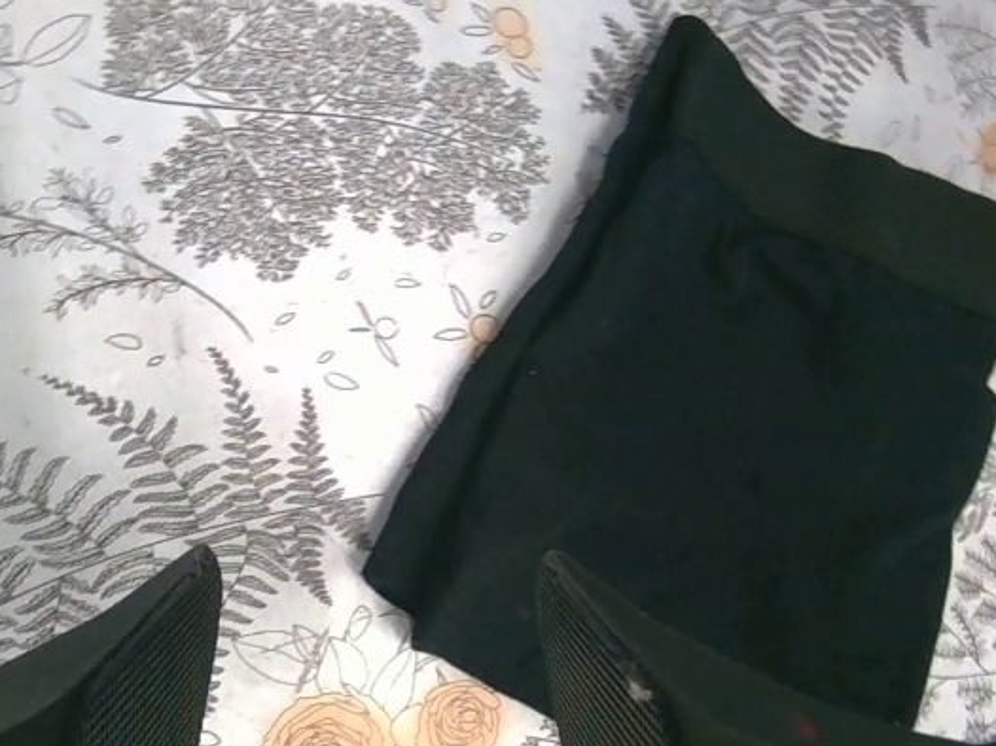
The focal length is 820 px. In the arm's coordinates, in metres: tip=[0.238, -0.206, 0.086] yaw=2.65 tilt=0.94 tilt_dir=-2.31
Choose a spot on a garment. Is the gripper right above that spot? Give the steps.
Garment: pixel (716, 426)
Going straight down, the gripper lands at: (292, 536)
Offset right in the picture ~ 0.142 m
Offset up in the picture ~ 0.034 m
Picture right, in the arm's axes = (cos(yaw), sin(yaw)) = (cos(2.65), sin(2.65)) = (-0.882, 0.472)
Picture up, in the arm's axes = (-sin(yaw), cos(yaw)) = (-0.472, -0.882)
Move = offset right * picture right + offset up * picture up = 0.142 * (-0.882, 0.472) + 0.034 * (-0.472, -0.882) = (-0.141, 0.037) m
Goal = tip + move = (0.238, -0.206) + (-0.141, 0.037) = (0.097, -0.169) m
Length of the move = sqrt((-0.141)**2 + 0.037**2) = 0.146 m
Lined up (within 0.02 m)? 0.146 >= 0.02, so no
